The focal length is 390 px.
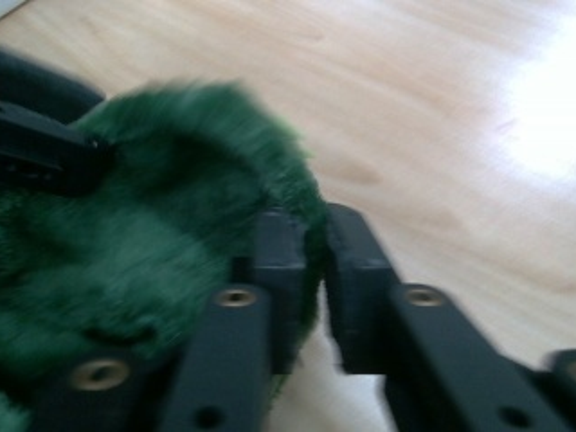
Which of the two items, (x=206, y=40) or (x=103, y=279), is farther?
(x=206, y=40)

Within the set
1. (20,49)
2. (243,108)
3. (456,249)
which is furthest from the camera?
(20,49)

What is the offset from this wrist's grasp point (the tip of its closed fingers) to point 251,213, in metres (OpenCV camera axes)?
(-0.017, -0.007, 0.010)

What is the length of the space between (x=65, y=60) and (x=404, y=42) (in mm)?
182

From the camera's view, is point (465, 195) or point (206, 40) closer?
point (465, 195)

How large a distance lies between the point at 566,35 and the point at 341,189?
16.0 cm

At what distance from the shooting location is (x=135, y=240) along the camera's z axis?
131mm

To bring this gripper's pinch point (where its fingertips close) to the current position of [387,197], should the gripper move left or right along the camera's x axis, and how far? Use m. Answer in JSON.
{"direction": "right", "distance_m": 0.037}

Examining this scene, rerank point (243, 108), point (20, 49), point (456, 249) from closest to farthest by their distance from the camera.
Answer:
point (243, 108), point (456, 249), point (20, 49)

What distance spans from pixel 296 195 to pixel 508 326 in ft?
0.327

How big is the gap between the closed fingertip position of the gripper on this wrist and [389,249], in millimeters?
56

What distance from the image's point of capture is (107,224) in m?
0.133

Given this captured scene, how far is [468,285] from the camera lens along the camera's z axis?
0.149m

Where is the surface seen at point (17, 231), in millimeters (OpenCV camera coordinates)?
(-89, 5, 125)

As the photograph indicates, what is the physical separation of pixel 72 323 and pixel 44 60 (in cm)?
15.9

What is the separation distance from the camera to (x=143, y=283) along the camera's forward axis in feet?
0.403

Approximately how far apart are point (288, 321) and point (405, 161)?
121mm

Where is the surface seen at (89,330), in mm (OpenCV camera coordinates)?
(-61, 35, 118)

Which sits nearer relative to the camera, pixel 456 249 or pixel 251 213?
pixel 251 213

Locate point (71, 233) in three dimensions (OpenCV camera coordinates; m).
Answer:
(-0.074, 0.006, 0.130)

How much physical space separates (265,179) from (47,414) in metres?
0.068

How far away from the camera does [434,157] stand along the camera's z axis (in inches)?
6.96

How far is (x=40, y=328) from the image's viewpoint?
0.117 metres

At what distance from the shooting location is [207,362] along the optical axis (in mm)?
55

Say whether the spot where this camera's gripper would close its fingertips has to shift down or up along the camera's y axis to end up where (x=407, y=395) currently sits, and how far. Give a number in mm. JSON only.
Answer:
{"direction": "down", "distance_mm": 24}

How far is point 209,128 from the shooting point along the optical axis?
0.112 meters

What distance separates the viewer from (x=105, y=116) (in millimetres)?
125
